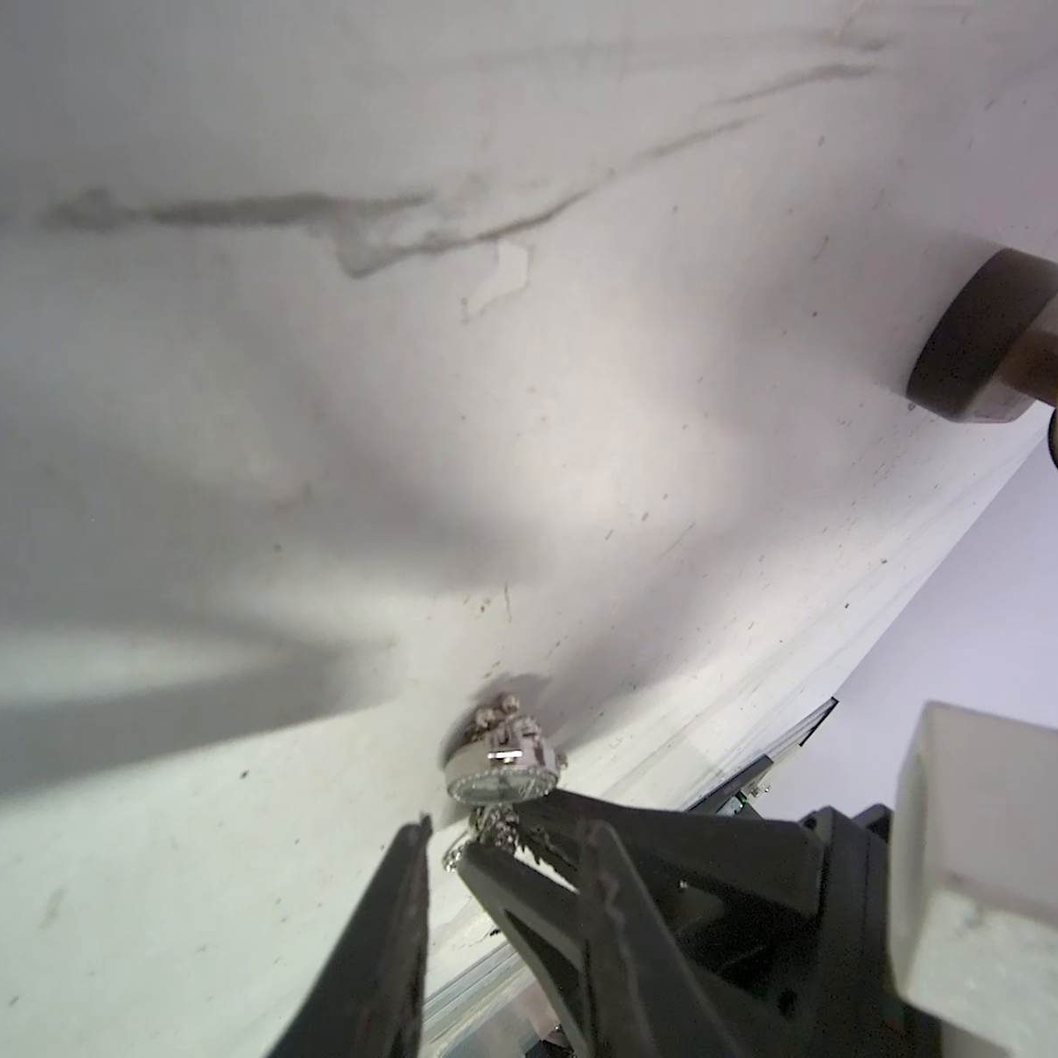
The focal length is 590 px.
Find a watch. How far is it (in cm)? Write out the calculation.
Pixel: (499, 778)
Endpoints: (449, 795), (541, 728)
Size in the image = √((541 − 449)² + (795 − 728)²) = 114 px
Real size ≈ 2.6 cm
Distance from the camera = focal length × real size / size in the image = 590 × 2.6 / 114 = 13.5 cm
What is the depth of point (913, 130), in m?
0.11
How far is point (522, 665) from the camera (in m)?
0.14
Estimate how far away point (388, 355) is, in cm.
6.8
